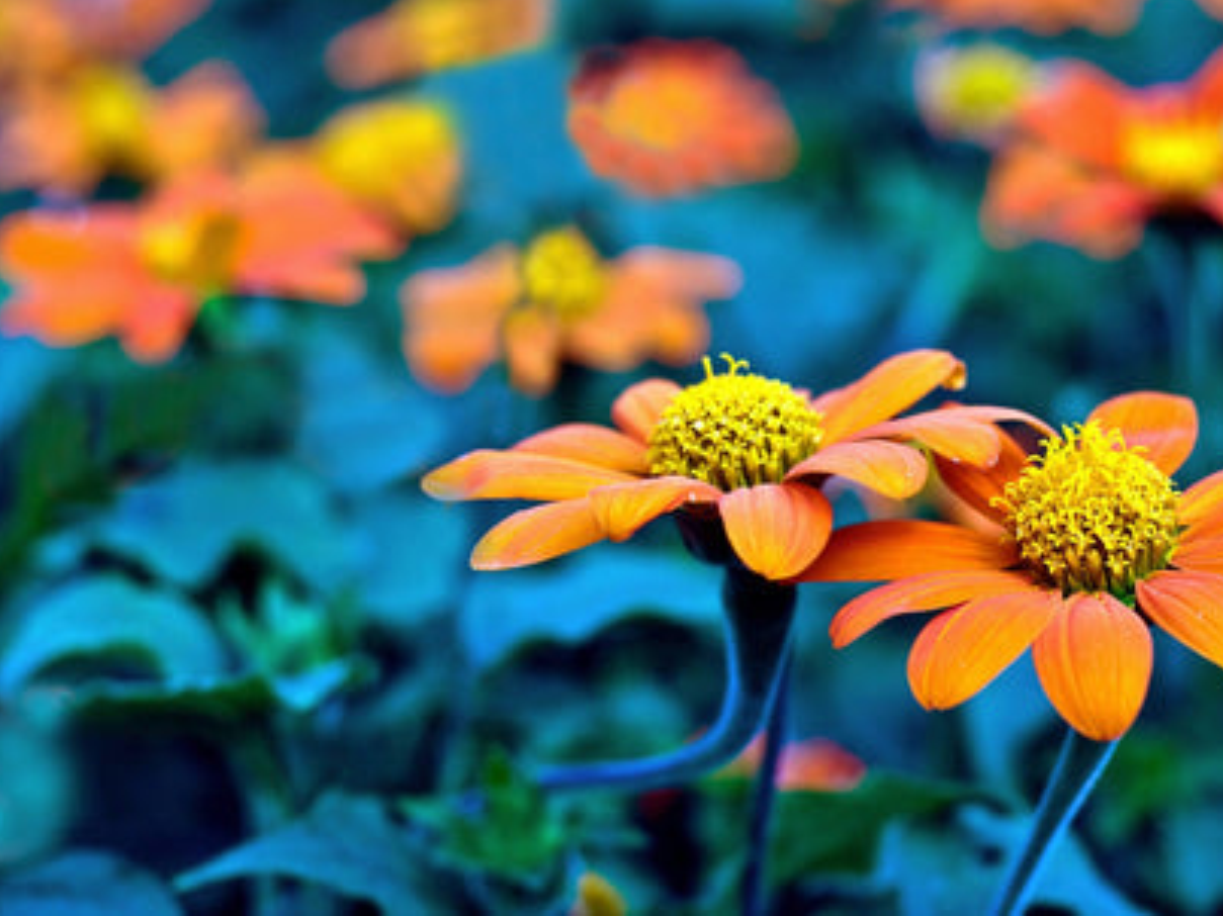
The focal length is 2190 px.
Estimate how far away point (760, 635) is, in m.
0.242
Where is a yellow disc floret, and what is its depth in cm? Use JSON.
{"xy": [1090, 514], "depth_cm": 24.0}
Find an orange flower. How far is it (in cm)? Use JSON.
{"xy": [1106, 568], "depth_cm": 24.0}
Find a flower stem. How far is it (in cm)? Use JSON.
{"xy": [738, 702], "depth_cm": 24.9}
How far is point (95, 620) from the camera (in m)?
0.299
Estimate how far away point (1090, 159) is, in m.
0.354
